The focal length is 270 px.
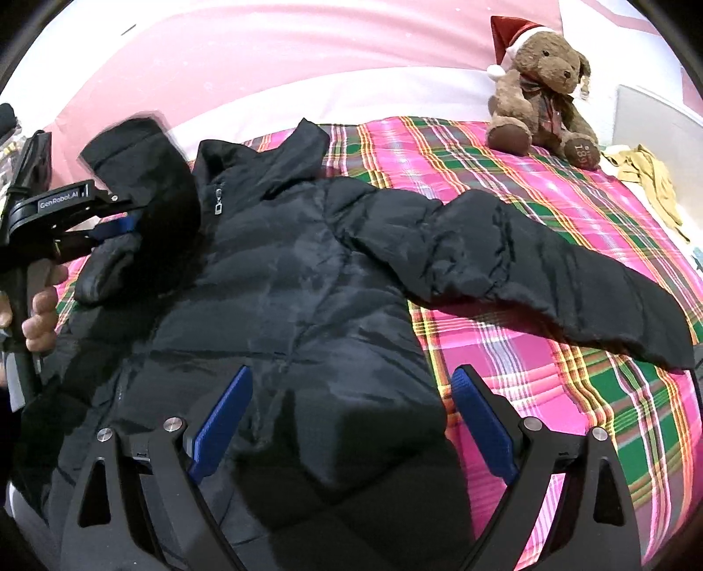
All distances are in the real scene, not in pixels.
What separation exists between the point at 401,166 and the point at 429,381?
0.42 m

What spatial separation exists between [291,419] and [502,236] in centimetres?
21.1

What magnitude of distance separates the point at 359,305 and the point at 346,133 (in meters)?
0.62

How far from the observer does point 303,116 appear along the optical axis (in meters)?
0.68

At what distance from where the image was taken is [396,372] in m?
0.15

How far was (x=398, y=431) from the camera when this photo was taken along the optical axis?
129 millimetres

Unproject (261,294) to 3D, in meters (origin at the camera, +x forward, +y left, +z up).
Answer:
(0.219, 0.073, 0.001)

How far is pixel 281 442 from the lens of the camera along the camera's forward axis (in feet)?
0.44

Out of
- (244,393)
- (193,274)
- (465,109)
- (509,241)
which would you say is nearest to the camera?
(244,393)

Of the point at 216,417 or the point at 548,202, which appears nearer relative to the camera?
the point at 216,417

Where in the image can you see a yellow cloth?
[655,180]

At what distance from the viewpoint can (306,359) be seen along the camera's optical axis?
170mm

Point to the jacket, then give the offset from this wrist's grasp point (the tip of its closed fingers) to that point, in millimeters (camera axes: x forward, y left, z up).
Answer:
(281,299), offset (83, 54, 33)

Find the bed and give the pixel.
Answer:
(571, 395)

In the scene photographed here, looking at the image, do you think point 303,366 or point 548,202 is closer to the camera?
point 303,366

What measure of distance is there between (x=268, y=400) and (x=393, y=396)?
7.6cm

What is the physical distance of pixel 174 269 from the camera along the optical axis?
262 millimetres

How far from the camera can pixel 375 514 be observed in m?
0.10

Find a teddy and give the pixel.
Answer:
(543, 88)

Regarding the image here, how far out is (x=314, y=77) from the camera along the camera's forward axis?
0.58 meters

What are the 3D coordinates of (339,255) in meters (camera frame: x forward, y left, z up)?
(0.238, 0.008, 0.035)
